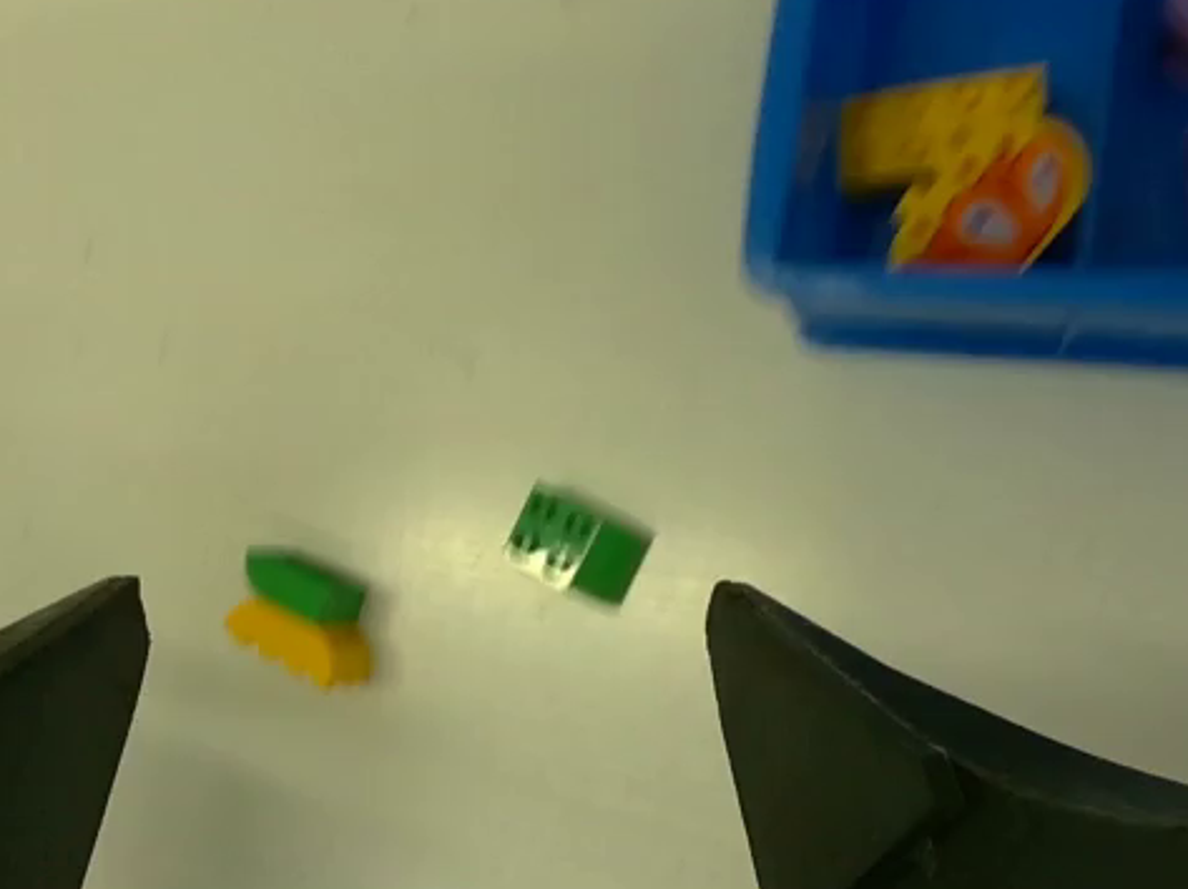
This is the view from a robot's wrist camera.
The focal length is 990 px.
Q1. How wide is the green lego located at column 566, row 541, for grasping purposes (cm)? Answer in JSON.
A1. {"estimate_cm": 3.4}

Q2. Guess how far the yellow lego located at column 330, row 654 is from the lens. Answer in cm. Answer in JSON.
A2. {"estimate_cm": 40.9}

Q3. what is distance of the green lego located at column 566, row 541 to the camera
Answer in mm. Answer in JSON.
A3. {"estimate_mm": 384}

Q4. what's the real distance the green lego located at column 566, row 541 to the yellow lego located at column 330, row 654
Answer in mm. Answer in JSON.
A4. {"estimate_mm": 110}

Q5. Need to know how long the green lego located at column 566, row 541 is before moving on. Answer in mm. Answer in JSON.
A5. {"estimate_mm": 51}

